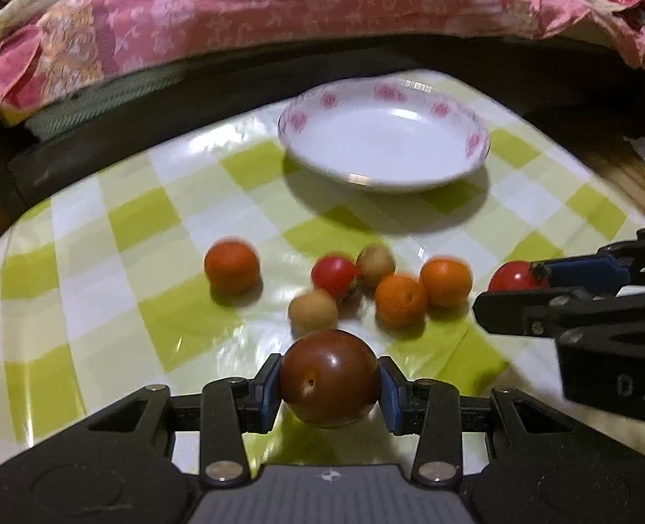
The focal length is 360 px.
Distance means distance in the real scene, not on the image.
the spot at <189, 24> to the spot at <79, 122> straight line: 149 millimetres.
point-to-point distance the spot at <526, 215>–the spot at <68, 419>: 356 millimetres.
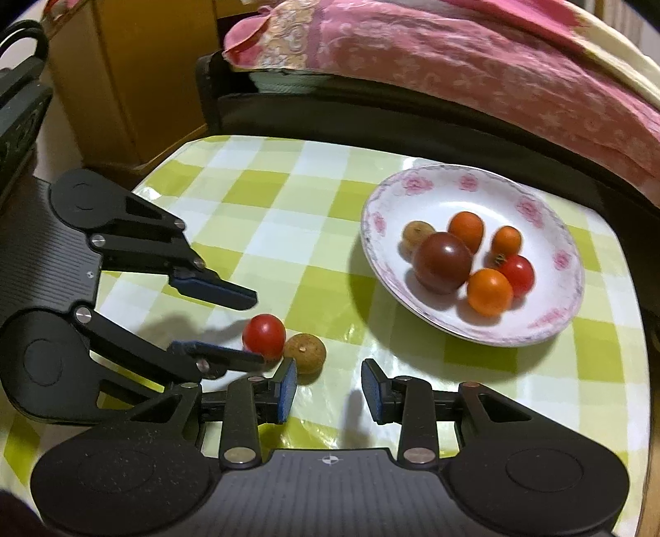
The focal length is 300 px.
the spot at <251, 341> to the spot at <150, 175> straight line: 263 millimetres.
point-to-point distance the spot at <124, 352>–the spot at <574, 350>: 280 millimetres.
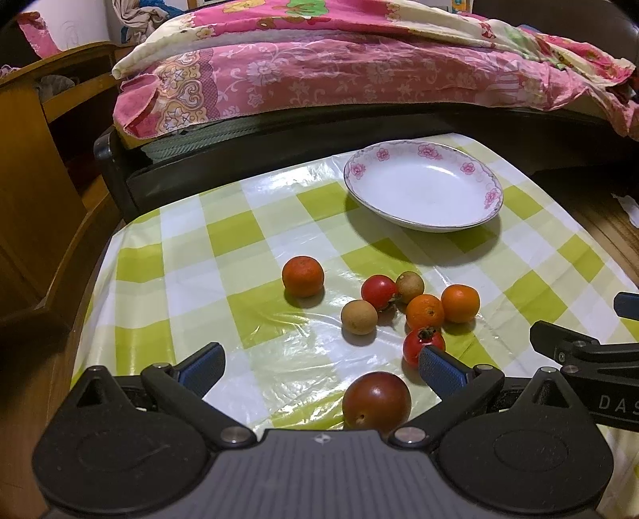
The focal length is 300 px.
the spot at <287, 120> to the spot at <473, 60> straight line: 334 millimetres.
point-to-point distance the spot at <239, 256>–the spot at <450, 238>: 213 millimetres.
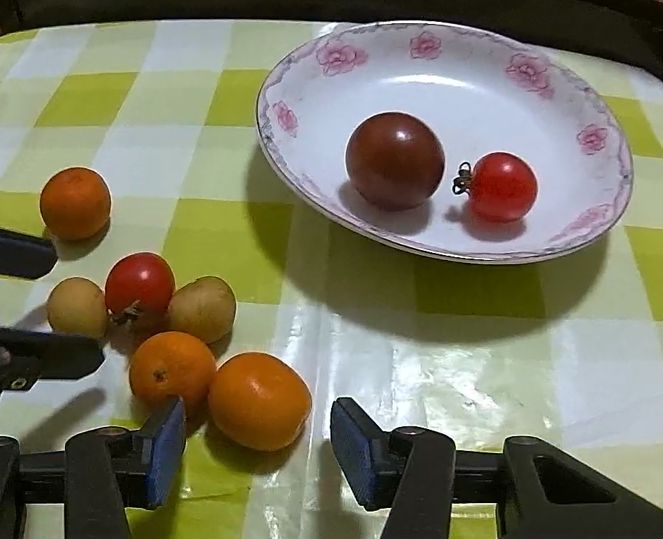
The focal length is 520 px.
the spot at <624, 418> to the spot at <433, 193> straight line: 128 millimetres.
point-to-point distance the spot at <532, 365>–the spot at <623, 463>: 54 millimetres.
